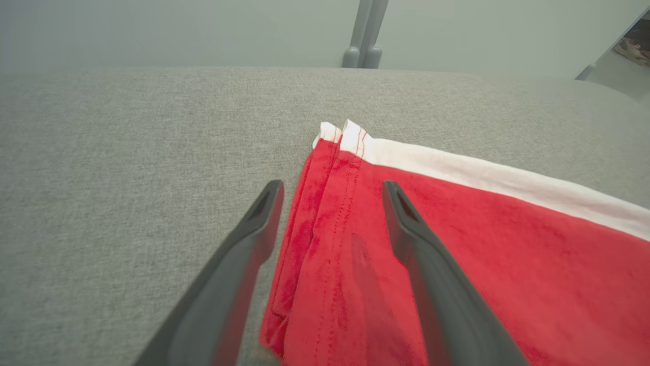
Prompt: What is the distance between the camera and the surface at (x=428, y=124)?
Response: ~21.8 cm.

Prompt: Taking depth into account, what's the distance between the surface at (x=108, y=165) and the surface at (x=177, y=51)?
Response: ~38.4 cm.

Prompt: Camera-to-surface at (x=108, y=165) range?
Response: ~14.3 cm.

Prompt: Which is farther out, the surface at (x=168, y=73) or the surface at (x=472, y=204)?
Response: The surface at (x=168, y=73).

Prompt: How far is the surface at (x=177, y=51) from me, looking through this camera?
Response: ~43.1 cm.

